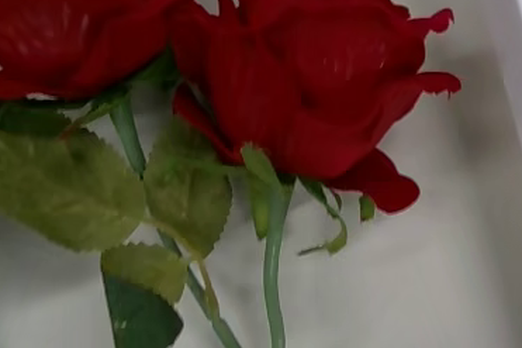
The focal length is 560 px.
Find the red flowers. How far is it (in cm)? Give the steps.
Location: (303, 86)
Endpoints: (173, 25), (415, 104)
Apparent size = √((415 − 173)² + (104 − 25)²) = 255 px
Real size ≈ 7.1 cm
Distance from the camera = focal length × real size ÷ apparent size = 560 × 7.1 ÷ 255 = 15.6 cm
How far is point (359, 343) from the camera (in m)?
0.22
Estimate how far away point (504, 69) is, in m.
0.18
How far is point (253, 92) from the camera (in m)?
0.15
